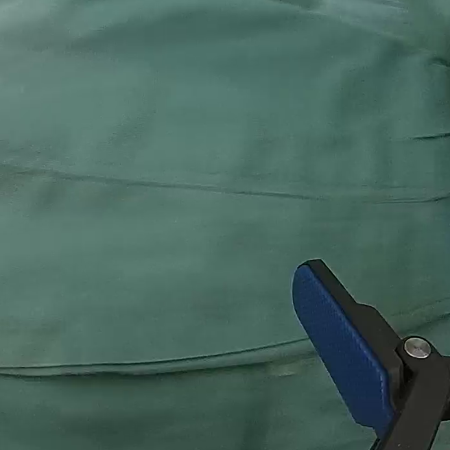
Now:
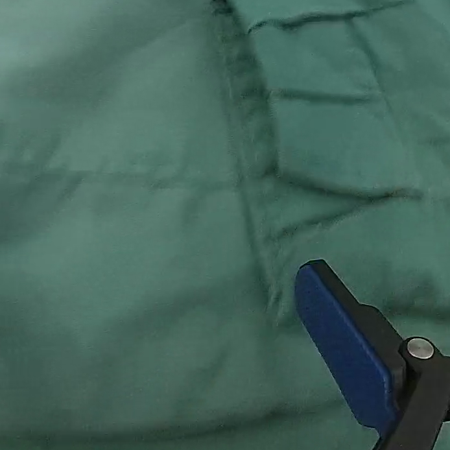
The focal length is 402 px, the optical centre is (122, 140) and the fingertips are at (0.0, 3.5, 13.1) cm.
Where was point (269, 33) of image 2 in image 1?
[149, 51]
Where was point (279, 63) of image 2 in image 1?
[165, 77]
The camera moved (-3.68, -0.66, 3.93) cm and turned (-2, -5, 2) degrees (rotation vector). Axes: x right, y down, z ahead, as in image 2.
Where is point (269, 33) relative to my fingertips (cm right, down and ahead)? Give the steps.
Match in image 1: (149, 51)
Lens distortion: too large to triangulate
Depth ≈ 14.2 cm
Right of the camera ≈ 5.6 cm
Down from the camera ≈ -4.1 cm
Offset = (right, down, depth) − fingertips = (5.6, -4.1, 14.2) − (0.0, 3.5, 13.1) = (5.6, -7.6, 1.1) cm
Is that point where the fingertips would close? no
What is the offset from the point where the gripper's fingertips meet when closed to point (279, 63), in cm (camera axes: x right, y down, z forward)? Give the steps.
Match in image 1: (165, 77)
Lens distortion: too large to triangulate
Depth ≈ 13.9 cm
Right of the camera ≈ 5.8 cm
Down from the camera ≈ -2.9 cm
Offset = (right, down, depth) − fingertips = (5.8, -2.9, 13.9) − (0.0, 3.5, 13.1) = (5.8, -6.4, 0.8) cm
Is that point where the fingertips would close? no
